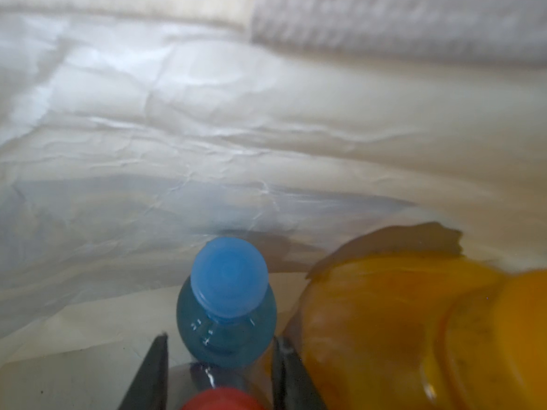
The estimated depth of the point at [230, 398] from the camera is 8cm.
The point at [51, 385] appears at a camera distance of 23cm.
The offset in depth of the point at [185, 304] relative to the point at [282, 380] is 5cm.
Taking depth into account, the point at [282, 380] and the point at [185, 304] are 6cm apart.
In this image, the depth of the point at [250, 329] is roughly 14cm.
In camera coordinates, the point at [206, 273] has a depth of 13cm.
The point at [230, 398] lies at a distance from the point at [326, 383] of about 5cm.
A string stretched from the point at [51, 385] to the point at [206, 273] would measure 21cm.
